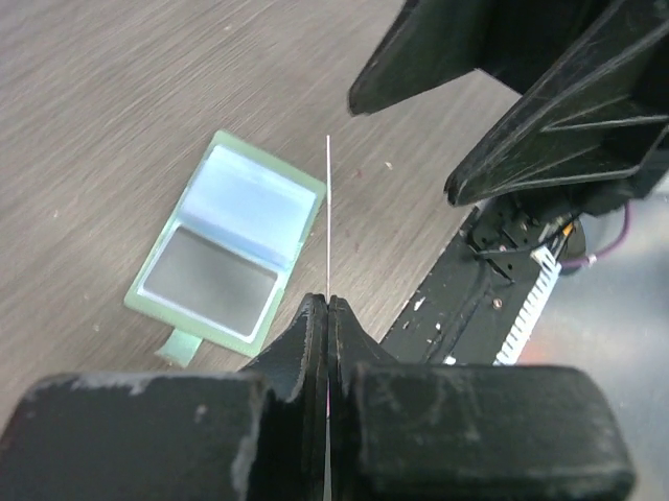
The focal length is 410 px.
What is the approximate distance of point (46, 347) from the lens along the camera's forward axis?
263 millimetres

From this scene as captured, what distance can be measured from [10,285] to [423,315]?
1.033ft

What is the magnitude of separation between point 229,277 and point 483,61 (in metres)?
0.224

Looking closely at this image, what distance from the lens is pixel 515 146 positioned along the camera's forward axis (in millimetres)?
133

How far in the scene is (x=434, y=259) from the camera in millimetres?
396

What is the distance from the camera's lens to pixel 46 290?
269 millimetres

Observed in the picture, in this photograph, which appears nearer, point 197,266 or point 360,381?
point 360,381

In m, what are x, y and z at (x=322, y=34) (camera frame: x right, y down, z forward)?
(-0.013, -0.214, 0.399)

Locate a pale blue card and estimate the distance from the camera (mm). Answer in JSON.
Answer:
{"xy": [256, 204], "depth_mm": 336}

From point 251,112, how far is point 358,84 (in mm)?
204

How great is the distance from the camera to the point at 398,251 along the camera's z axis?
0.383m

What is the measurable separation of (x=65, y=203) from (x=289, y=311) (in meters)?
0.179

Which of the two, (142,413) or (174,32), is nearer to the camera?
(142,413)

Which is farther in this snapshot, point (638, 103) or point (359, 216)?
point (359, 216)

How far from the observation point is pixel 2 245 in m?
0.265

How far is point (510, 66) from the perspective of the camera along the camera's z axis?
0.193m

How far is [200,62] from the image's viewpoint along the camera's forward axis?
0.344 m

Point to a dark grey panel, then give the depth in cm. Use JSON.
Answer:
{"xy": [210, 287], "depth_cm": 30.9}

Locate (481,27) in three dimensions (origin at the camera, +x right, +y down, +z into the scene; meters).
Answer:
(0.067, -0.103, 0.187)
